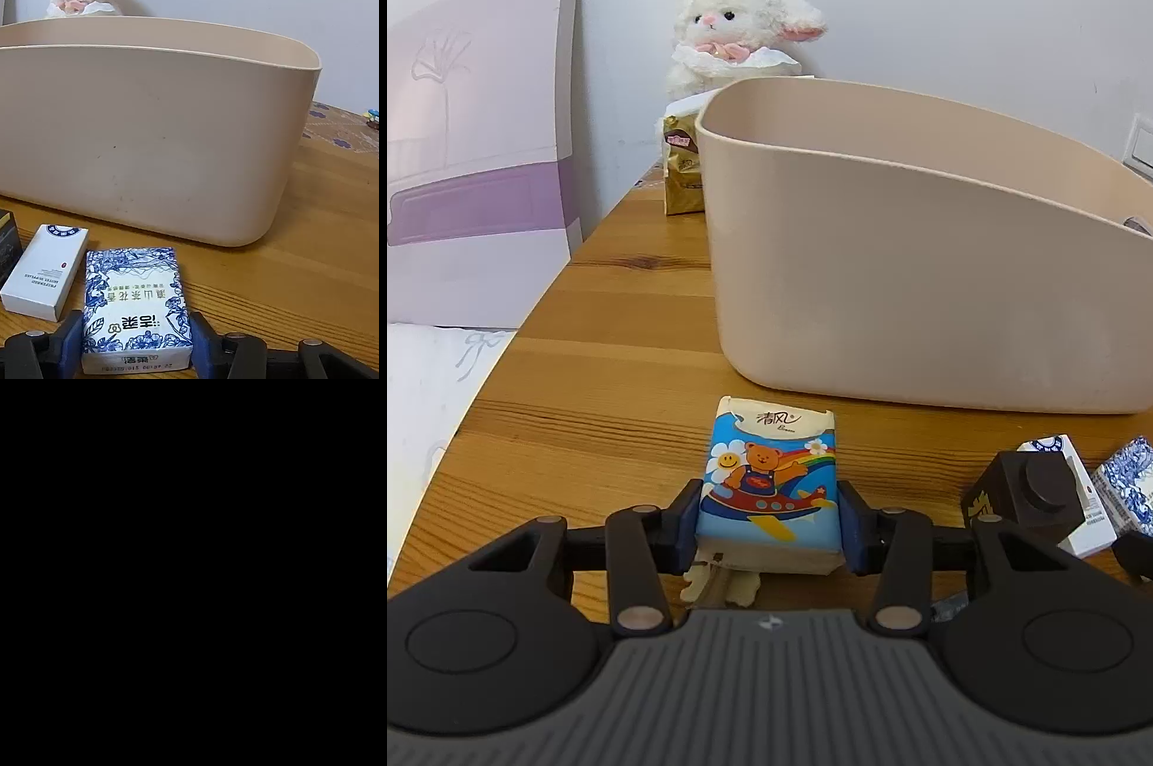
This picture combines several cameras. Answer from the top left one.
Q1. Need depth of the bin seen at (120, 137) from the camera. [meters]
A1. 0.175 meters.

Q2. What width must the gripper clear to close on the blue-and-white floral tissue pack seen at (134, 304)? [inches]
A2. 1.7 inches.

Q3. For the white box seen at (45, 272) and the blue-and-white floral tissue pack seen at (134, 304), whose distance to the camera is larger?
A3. The white box.

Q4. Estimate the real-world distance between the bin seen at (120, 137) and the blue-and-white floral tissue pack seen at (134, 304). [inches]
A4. 3.4 inches.

